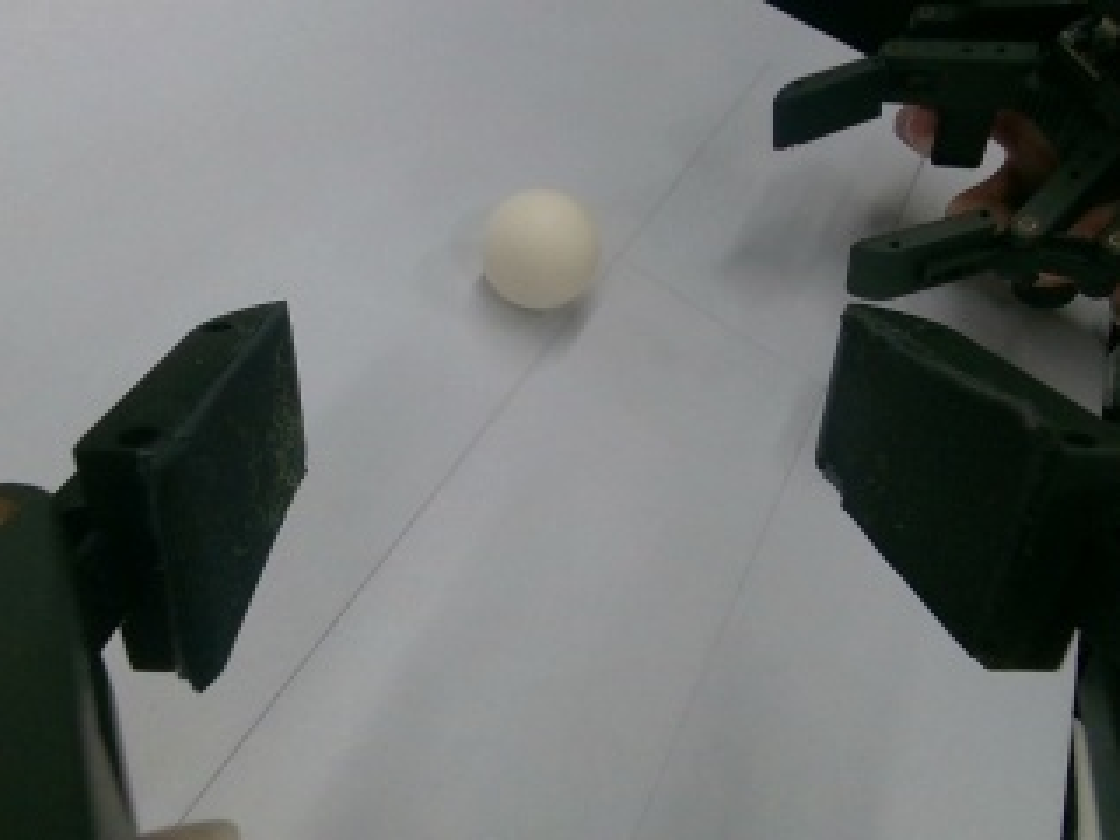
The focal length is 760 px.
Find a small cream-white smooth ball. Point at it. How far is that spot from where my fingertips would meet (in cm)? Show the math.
Where the fingertips would meet: pixel (547, 387), depth: about 10.8 cm
Small cream-white smooth ball: pixel (544, 246), depth: about 24.4 cm
Ahead = object depth - fingertip depth = 24.4 - 10.8 = 13.6 cm
Right of the fingertips: about 0.5 cm
Down from the fingertips: about -5.1 cm
Straight-line distance = sqrt(ahead^2 + right^2 + down^2) = sqrt(13.6^2 + 0.5^2 + (-5.1)^2) = 14.5 cm
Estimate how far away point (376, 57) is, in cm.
32.4
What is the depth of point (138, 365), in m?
0.221
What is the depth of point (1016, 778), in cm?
22.0
